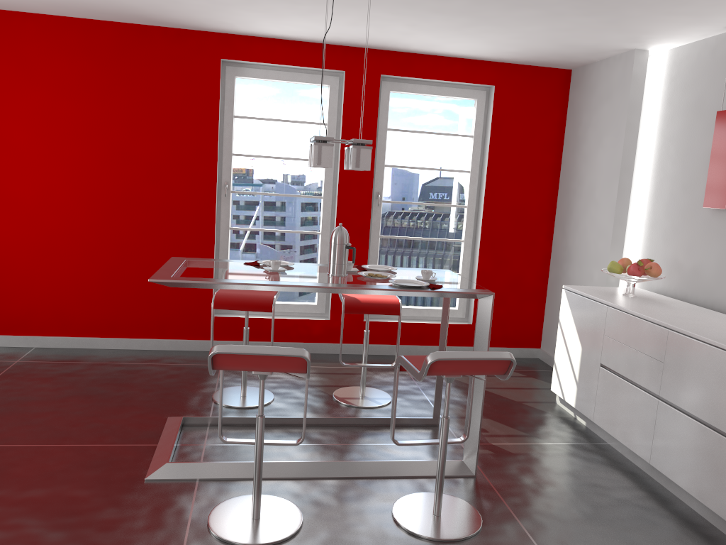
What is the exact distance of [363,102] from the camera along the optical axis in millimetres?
5246

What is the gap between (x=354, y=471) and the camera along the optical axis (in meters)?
3.28

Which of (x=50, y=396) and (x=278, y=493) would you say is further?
(x=50, y=396)

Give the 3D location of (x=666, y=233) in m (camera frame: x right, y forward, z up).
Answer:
(2.15, 4.45, 0.28)

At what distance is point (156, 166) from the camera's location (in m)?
5.06

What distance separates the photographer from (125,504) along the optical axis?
2855 millimetres

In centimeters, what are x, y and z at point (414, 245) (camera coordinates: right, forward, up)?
(46, 564, 24)

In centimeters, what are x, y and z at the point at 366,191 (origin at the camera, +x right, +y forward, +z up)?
(3, 537, 69)

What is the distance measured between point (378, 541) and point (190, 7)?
3563 millimetres

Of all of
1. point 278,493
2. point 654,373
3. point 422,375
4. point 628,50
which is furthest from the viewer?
point 628,50

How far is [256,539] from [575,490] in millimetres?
1694

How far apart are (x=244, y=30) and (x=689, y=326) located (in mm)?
3736

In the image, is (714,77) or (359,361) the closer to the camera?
(714,77)

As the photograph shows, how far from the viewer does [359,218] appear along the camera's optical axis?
17.7ft

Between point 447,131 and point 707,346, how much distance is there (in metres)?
3.09

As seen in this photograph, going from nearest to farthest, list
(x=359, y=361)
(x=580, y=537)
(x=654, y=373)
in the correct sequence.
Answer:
(x=580, y=537) < (x=654, y=373) < (x=359, y=361)

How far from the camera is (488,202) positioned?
219 inches

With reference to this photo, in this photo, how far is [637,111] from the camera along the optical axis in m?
4.64

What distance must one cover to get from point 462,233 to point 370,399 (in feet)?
6.51

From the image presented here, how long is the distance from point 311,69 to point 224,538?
12.5ft

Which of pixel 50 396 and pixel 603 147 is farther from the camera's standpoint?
pixel 603 147

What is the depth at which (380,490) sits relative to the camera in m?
3.14

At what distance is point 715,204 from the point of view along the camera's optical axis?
12.8ft
